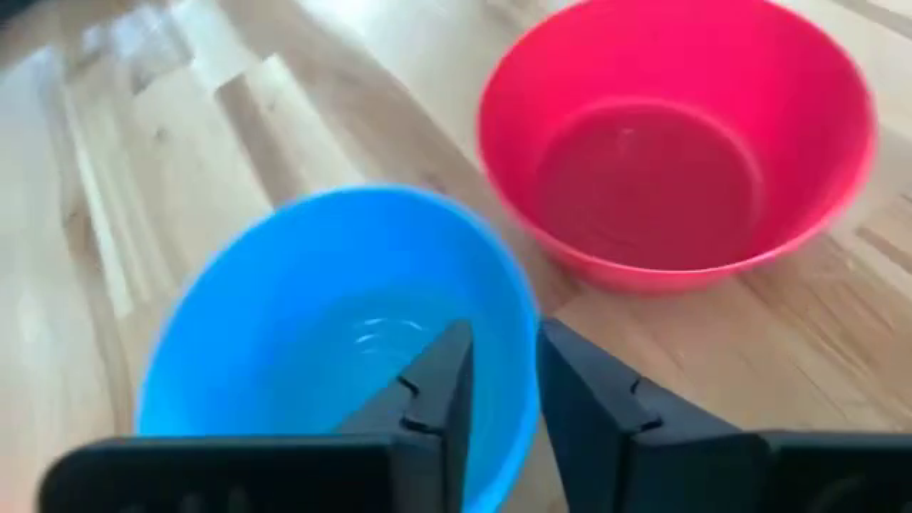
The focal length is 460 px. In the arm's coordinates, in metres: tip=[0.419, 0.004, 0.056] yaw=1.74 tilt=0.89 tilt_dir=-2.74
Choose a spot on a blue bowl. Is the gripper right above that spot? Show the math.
Blue bowl: pixel (328, 297)
Spot straight below the gripper: (541, 391)
Offset right in the image ≈ -0.079 m
Offset up in the image ≈ 0.036 m
Image right, in the arm's axes = (cos(yaw), sin(yaw)) = (cos(1.74), sin(1.74)) = (-0.168, 0.986)
Image up, in the arm's axes = (-sin(yaw), cos(yaw)) = (-0.986, -0.168)
Move = offset right × image right + offset up × image up = -0.079 × (-0.168, 0.986) + 0.036 × (-0.986, -0.168) = (-0.022, -0.084) m
Goal = tip + move = (0.419, 0.004) + (-0.022, -0.084) = (0.397, -0.080) m
Distance to move = √((-0.022)² + (-0.084)²) = 0.087 m
Lined up (within 0.02 m)? 0.087 ≥ 0.02, so no
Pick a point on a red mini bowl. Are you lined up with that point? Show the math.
Red mini bowl: pixel (676, 120)
Spot straight below the gripper: (541, 391)
Offset right in the image ≈ 0.065 m
Offset up in the image ≈ 0.109 m
Image right, in the arm's axes = (cos(yaw), sin(yaw)) = (cos(1.74), sin(1.74)) = (-0.168, 0.986)
Image up, in the arm's axes = (-sin(yaw), cos(yaw)) = (-0.986, -0.168)
Move = offset right × image right + offset up × image up = 0.065 × (-0.168, 0.986) + 0.109 × (-0.986, -0.168) = (-0.118, 0.046) m
Goal = tip + move = (0.419, 0.004) + (-0.118, 0.046) = (0.301, 0.050) m
Distance to move = √((-0.118)² + 0.046²) = 0.127 m
Lined up (within 0.02 m)? 0.127 ≥ 0.02, so no
